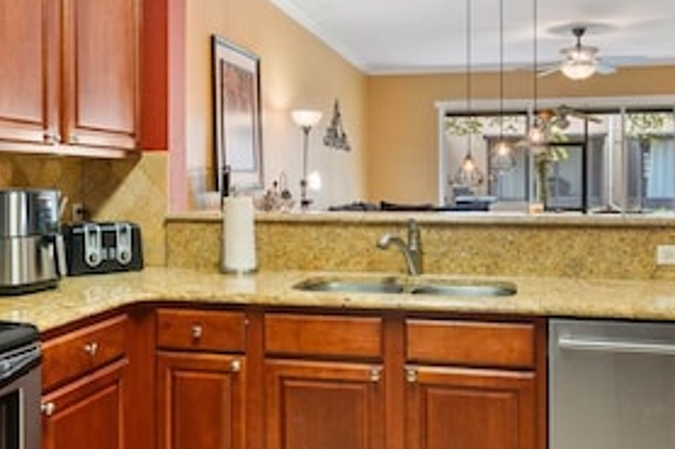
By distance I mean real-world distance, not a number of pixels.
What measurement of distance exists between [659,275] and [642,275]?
56mm

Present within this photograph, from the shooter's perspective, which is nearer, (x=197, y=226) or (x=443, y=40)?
(x=197, y=226)

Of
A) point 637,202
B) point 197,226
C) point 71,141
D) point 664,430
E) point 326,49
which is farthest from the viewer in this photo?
point 637,202

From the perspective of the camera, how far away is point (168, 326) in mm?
2505

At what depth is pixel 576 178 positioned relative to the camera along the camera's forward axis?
30.9 ft

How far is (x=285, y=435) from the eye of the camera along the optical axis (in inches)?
96.0

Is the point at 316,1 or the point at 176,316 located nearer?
the point at 176,316

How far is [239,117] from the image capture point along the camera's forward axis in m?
4.60

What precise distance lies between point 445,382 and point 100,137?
4.91ft

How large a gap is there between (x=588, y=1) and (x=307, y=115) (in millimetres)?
2369

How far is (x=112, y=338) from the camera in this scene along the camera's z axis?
7.72 feet

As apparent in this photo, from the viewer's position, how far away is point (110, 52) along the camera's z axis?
283 cm

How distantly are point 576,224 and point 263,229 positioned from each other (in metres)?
1.19

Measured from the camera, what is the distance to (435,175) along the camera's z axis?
929 cm

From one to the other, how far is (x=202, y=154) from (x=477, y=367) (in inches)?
90.0

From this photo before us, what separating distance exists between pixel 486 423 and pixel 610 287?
64 cm

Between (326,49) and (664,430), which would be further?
(326,49)

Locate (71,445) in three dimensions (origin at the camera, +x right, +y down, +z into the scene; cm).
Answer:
(-74, 61, 217)

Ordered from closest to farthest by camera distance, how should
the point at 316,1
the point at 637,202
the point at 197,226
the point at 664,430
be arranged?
the point at 664,430 < the point at 197,226 < the point at 316,1 < the point at 637,202

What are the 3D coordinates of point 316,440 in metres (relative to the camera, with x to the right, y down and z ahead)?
(-0.06, 0.67, 2.42)

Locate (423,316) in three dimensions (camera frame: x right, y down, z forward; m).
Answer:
(0.26, 0.27, 2.31)

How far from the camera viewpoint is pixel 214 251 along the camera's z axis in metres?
3.05

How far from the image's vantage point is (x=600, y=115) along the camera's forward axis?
9.08m
